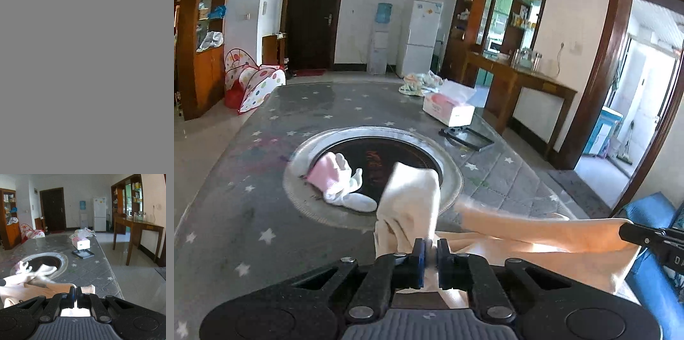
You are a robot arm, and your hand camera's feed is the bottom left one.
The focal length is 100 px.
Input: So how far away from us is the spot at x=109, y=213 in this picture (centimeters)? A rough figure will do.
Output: It's about 395 centimeters away.
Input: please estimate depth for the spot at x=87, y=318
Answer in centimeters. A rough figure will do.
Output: Looks like 5 centimeters.
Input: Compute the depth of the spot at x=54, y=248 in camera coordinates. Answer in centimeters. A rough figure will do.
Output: 67 centimeters or so.
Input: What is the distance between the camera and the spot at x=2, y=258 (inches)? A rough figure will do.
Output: The camera is 86 inches from the spot at x=2, y=258.
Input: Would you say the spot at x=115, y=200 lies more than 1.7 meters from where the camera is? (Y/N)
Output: Y
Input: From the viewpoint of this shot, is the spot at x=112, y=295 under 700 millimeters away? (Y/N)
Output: Y
